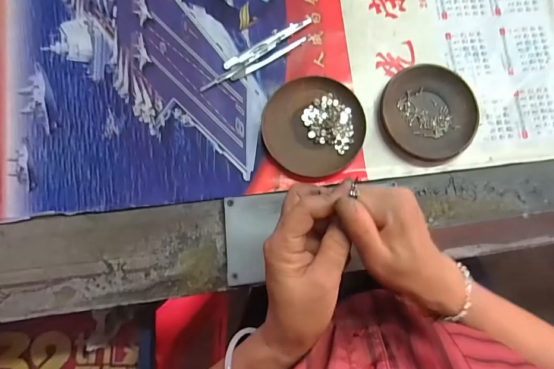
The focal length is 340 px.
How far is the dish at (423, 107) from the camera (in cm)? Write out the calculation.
Edges: (378, 114), (479, 114)
Actual span: about 12.0 cm
Span in the image = 479 - 378 = 101 px
Distance from the camera = focal length * actual span / span in the image = 340 * 12.0 / 101 = 40.4 cm
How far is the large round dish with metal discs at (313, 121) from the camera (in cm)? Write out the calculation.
Edges: (260, 127), (366, 127)
Actual span: about 12.2 cm
Span in the image = 366 - 260 = 106 px
Distance from the camera = focal length * actual span / span in the image = 340 * 12.2 / 106 = 39.1 cm
